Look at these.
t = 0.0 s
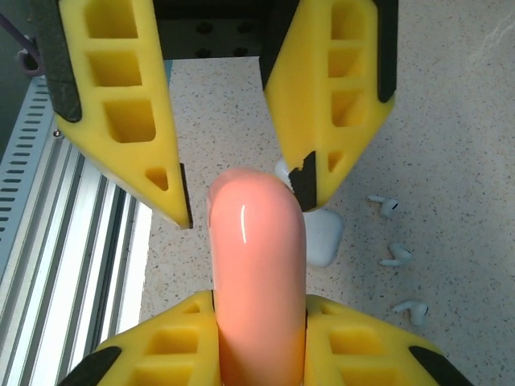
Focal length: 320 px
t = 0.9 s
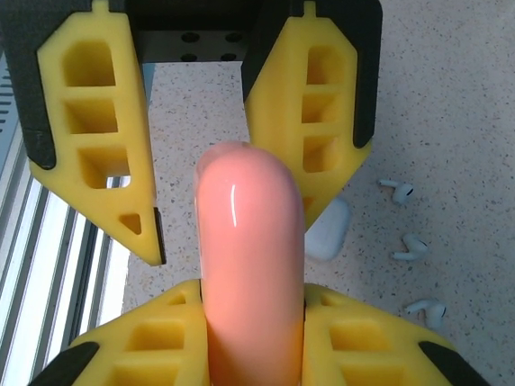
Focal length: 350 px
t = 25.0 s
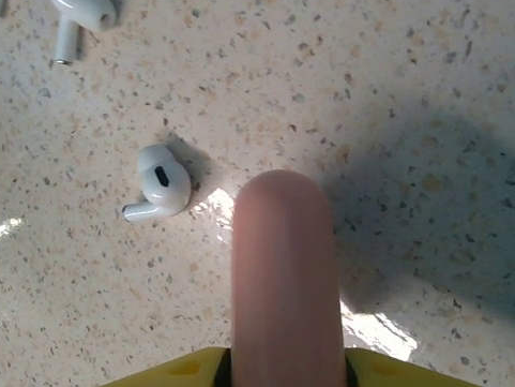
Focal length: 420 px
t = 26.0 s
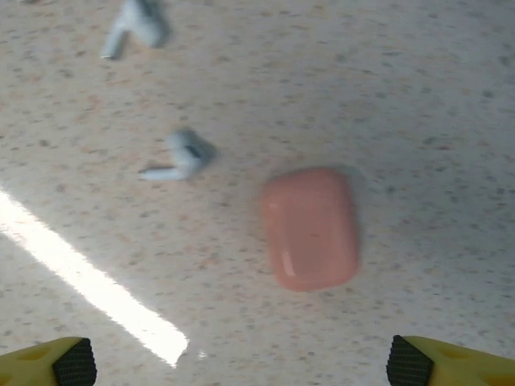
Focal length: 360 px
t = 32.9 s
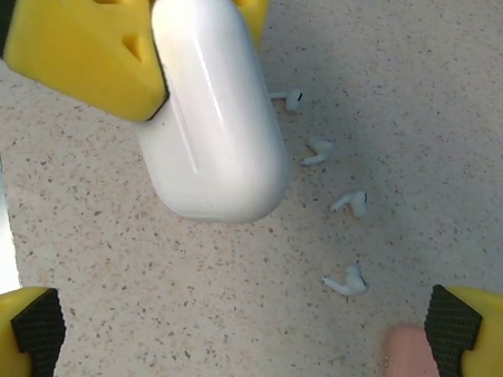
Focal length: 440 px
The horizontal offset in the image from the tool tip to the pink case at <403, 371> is 4 in right.
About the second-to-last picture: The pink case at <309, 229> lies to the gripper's right.
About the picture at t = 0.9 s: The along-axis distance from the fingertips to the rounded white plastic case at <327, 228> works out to 7 in.
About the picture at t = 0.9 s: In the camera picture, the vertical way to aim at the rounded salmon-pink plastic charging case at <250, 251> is up.
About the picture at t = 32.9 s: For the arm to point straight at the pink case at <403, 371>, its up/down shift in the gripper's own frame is 8 in down.
